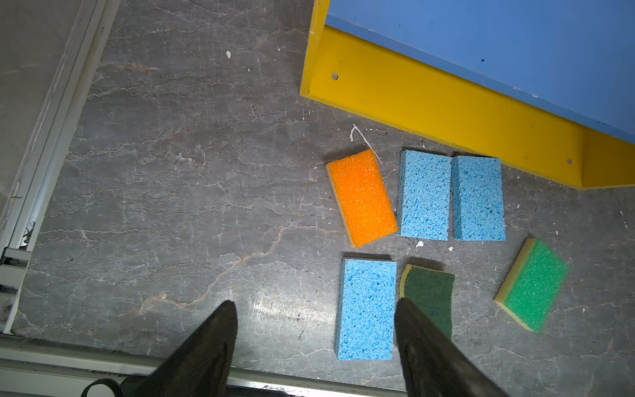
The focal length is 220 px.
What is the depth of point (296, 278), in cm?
30.2
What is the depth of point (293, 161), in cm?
31.6
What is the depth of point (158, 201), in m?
0.284
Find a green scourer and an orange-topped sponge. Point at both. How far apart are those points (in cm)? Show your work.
Green scourer: at (528, 292), depth ≈ 33.4 cm
Orange-topped sponge: at (354, 172), depth ≈ 30.7 cm
Gap in the image plane ≈ 31.4 cm
Depth gap = 33.4 - 30.7 = 2.7 cm
Distance = √(gap in the image plane² + depth gap²) = √(31.4² + 2.7²) = 31.5 cm
